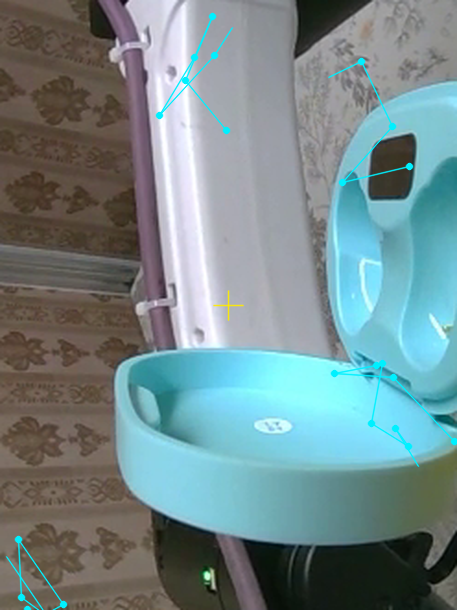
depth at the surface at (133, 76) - 0.266 meters
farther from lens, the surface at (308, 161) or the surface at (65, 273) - The surface at (65, 273)
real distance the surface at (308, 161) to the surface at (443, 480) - 0.626 meters
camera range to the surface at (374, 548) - 0.232 meters
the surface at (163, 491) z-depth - 0.074 meters
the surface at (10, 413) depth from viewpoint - 0.858 meters
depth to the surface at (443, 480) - 0.075 meters
